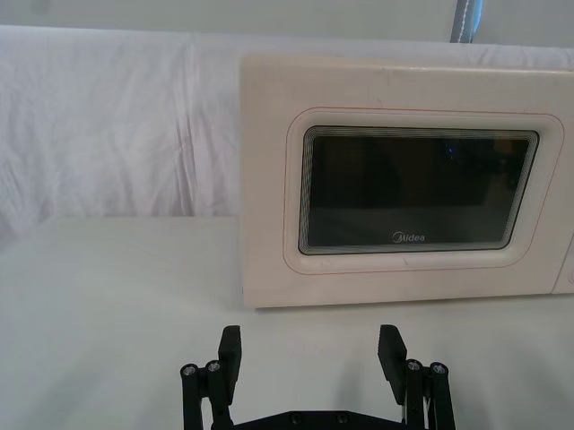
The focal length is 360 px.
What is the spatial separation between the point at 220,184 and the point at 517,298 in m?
0.51

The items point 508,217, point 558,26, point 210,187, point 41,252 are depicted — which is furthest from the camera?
point 558,26

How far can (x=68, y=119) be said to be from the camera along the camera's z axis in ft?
2.02

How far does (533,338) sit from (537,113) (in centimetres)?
22.4

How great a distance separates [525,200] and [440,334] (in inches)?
6.41

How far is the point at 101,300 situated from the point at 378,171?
0.34 m

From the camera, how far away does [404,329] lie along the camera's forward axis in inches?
14.50

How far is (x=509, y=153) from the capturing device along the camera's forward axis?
34.0cm

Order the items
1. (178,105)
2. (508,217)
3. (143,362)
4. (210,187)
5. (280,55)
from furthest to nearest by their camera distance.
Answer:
(210,187), (178,105), (508,217), (143,362), (280,55)

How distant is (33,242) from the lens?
523mm

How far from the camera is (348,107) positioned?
0.30 meters

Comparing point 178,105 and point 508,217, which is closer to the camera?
point 508,217

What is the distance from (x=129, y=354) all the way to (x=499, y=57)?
75.8 centimetres

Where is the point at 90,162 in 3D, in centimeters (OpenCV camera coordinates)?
(-36.6, -9.8, 64.9)

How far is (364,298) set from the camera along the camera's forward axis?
1.256 ft

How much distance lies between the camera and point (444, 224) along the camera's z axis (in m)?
0.37

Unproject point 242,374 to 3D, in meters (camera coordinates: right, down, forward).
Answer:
(-0.041, 0.141, 0.313)

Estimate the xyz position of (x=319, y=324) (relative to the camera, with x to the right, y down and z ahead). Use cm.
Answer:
(3.2, 11.5, 37.3)

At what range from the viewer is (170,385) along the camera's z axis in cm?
30.4

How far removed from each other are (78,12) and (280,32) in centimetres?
45.0

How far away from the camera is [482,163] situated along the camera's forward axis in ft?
1.12

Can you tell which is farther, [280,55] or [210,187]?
[210,187]

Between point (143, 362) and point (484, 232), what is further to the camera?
point (484, 232)
